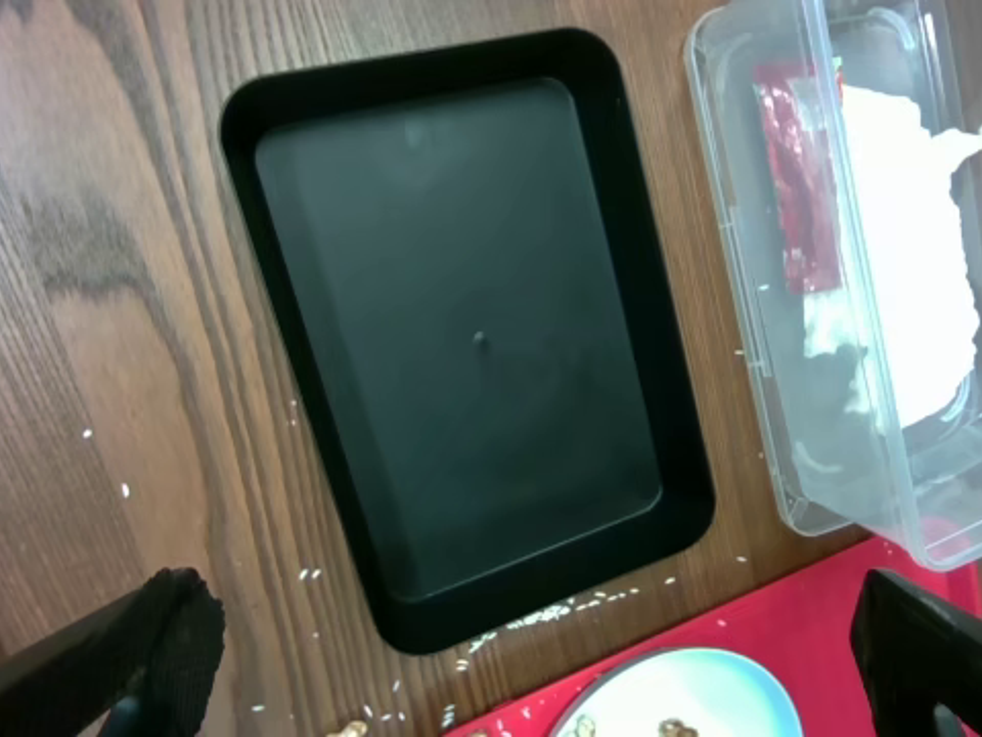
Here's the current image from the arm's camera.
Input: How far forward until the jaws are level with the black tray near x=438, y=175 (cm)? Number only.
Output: 27.7
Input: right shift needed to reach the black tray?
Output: no
